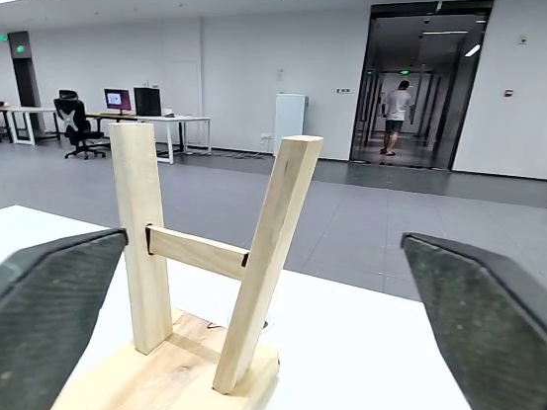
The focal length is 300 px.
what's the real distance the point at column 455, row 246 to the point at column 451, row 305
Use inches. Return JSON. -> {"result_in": 0.6}
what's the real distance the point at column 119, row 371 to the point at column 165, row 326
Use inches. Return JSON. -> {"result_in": 2.2}
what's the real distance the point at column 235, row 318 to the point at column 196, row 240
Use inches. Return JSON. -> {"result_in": 2.8}
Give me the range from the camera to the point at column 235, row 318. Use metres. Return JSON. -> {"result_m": 0.232}
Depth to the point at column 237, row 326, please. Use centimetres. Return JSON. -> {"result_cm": 23.3}
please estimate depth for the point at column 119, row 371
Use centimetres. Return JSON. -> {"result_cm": 26.3}
